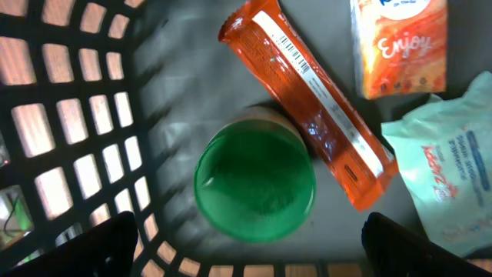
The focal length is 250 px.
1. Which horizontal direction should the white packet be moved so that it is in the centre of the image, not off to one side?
Left
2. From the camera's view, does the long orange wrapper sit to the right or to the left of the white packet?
Left
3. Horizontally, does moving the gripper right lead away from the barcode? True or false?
False
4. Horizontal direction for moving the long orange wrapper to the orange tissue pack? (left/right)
Right
